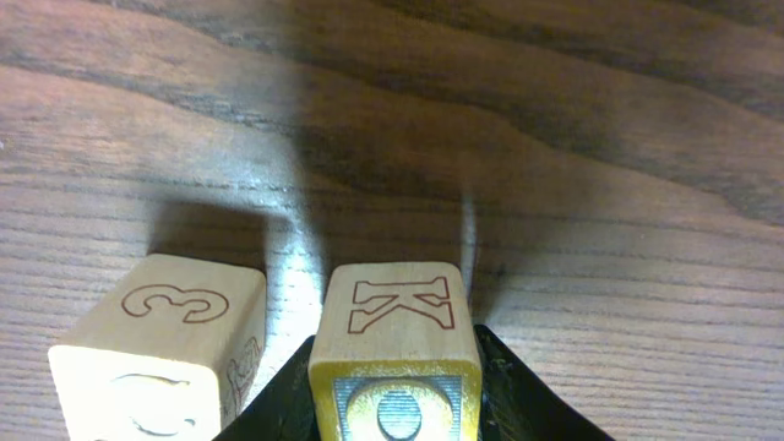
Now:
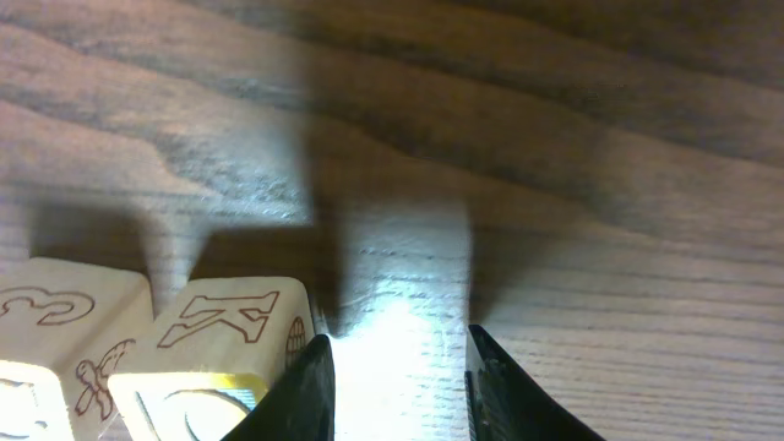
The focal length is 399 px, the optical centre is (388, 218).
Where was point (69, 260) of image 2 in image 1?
[186, 256]
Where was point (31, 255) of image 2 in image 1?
[149, 251]
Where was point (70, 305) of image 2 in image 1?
[206, 303]
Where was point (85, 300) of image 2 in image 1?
[217, 298]
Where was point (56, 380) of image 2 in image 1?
[215, 378]
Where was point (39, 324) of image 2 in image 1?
[185, 321]
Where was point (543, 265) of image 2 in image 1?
[672, 259]
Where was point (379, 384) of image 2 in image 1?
hidden
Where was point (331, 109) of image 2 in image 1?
[479, 101]
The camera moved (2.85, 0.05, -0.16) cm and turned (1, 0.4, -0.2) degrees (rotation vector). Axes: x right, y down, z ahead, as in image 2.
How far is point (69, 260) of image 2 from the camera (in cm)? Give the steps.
Match in image 1: (186, 256)
Lens distortion: small
With the camera's turn undone = (186, 256) rotated by (-1, -0.4, 0.2) degrees = (182, 262)
Shift in x = 182 - 69 = 113 px
Pixels from centre = 182 - 388 = -206 px
Depth = (focal length × move right - pixels from centre × move ahead) / shift = (399 × 2.85 - (-206) × (-0.16)) / 113 = (1137.15 - 32.96) / 113 = 1104.19 / 113 = 9.8 cm
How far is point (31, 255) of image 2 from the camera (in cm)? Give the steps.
Match in image 1: (149, 251)
Lens distortion: small
With the camera's turn undone = (149, 251) rotated by (-1, -0.4, 0.2) degrees = (145, 257)
Shift in x = 145 - 31 = 114 px
Pixels from centre = 145 - 388 = -243 px
Depth = (focal length × move right - pixels from centre × move ahead) / shift = (399 × 2.85 - (-243) × (-0.16)) / 114 = (1137.15 - 38.88) / 114 = 1098.27 / 114 = 9.6 cm
